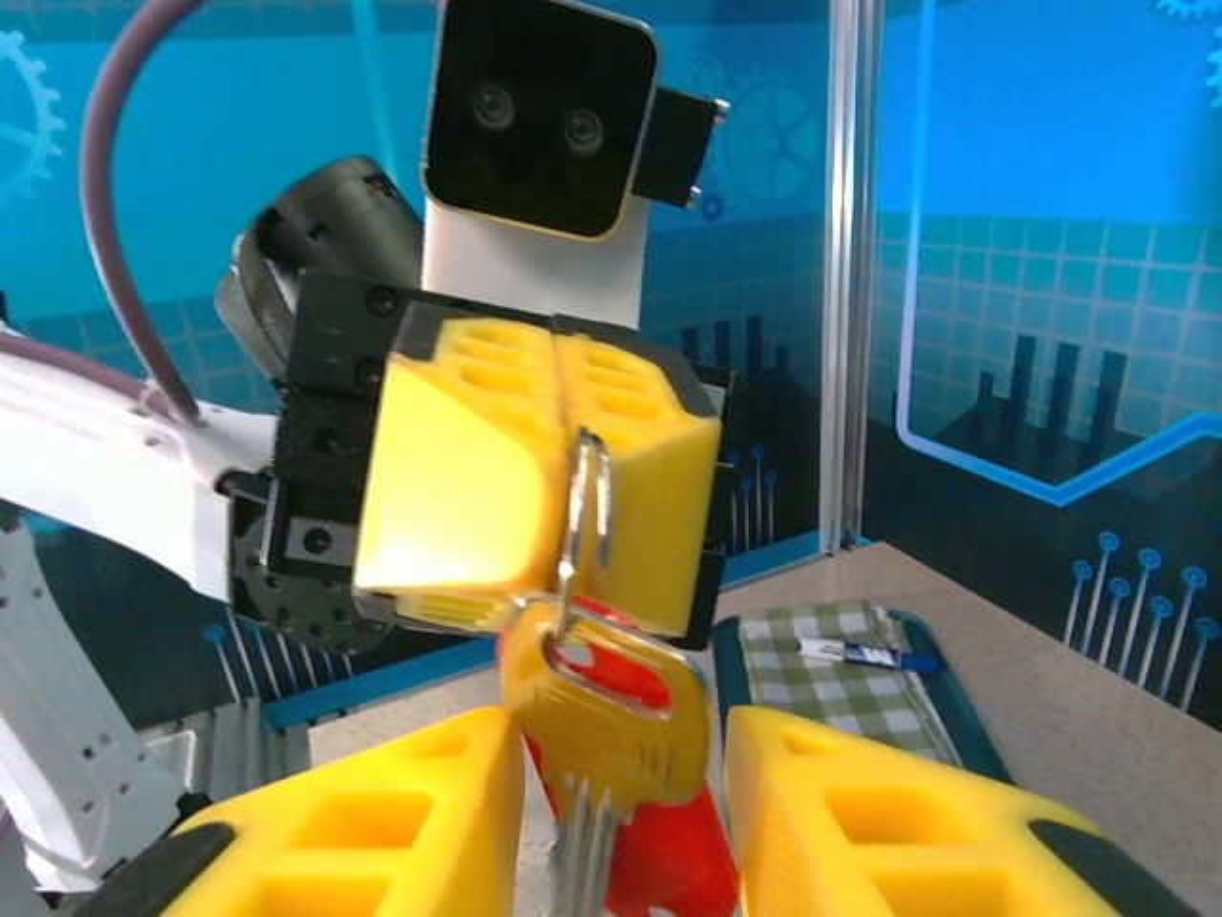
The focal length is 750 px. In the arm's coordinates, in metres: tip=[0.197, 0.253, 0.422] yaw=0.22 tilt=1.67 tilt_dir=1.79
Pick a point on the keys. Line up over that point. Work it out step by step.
Keys: at (596, 717)
Spot straight below the gripper: (624, 743)
Offset right in the image ≈ -0.003 m
Offset up in the image ≈ -0.007 m (measured in the arm's xy plane; from this camera angle, the point appears above the landing spot)
Image right, in the arm's axes = (cos(yaw), sin(yaw)) = (cos(0.22), sin(0.22)) = (0.976, 0.218)
Image up, in the arm's axes = (-sin(yaw), cos(yaw)) = (-0.218, 0.976)
Move = offset right × image right + offset up × image up = -0.003 × (0.976, 0.218) + (-0.007) × (-0.218, 0.976) = (-0.001, -0.007) m
Target = tip + move = (0.197, 0.253) + (-0.001, -0.007) = (0.196, 0.246) m
Distance to move = √((-0.001)² + (-0.007)²) = 0.007 m
Lined up before moving (within 0.02 m)? 0.007 < 0.02, so yes
